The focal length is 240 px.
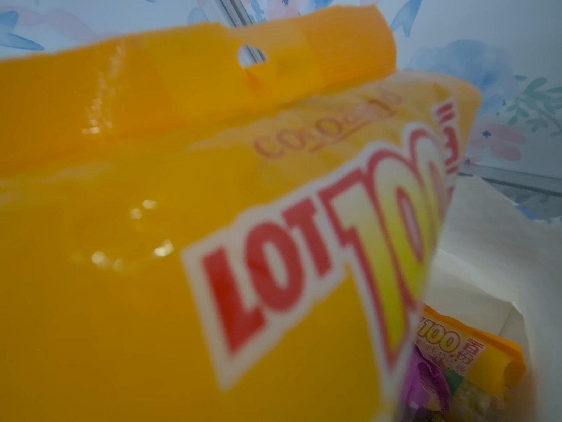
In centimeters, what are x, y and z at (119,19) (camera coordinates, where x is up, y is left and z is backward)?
(33.1, 29.8, -41.1)

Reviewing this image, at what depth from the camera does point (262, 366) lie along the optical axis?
0.07m

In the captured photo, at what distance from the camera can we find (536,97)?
1.147ft

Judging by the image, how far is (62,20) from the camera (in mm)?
361

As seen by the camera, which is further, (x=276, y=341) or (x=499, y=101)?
(x=499, y=101)

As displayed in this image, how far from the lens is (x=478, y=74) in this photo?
1.206ft

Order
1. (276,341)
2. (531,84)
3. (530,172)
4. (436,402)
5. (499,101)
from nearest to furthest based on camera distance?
1. (276,341)
2. (436,402)
3. (531,84)
4. (499,101)
5. (530,172)

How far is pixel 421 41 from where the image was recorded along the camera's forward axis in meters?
0.38

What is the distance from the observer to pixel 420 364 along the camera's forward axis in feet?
0.84

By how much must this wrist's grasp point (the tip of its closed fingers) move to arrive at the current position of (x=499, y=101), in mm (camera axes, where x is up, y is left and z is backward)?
(201, -329, -285)

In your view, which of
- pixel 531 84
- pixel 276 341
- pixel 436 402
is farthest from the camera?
pixel 531 84

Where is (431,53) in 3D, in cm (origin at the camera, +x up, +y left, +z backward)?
(22.5, -22.7, -38.1)

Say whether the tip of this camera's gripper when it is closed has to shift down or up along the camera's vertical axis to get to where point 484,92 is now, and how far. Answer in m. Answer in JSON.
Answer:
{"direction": "up", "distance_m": 0.216}

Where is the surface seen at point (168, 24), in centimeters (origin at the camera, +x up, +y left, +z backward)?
(35.8, 23.1, -46.6)

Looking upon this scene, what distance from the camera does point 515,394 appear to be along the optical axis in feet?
0.87

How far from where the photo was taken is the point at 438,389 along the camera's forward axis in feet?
0.83

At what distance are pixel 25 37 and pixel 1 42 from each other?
0.03m

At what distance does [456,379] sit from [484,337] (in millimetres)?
55

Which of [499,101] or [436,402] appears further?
[499,101]

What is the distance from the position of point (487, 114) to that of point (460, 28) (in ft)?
0.45

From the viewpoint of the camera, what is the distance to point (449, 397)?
266mm

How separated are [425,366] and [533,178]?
36.9cm

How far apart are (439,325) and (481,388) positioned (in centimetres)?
6.7

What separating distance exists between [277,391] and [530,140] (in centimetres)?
52.4

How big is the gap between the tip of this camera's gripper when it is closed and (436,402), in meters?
0.26

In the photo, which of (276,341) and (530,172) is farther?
(530,172)
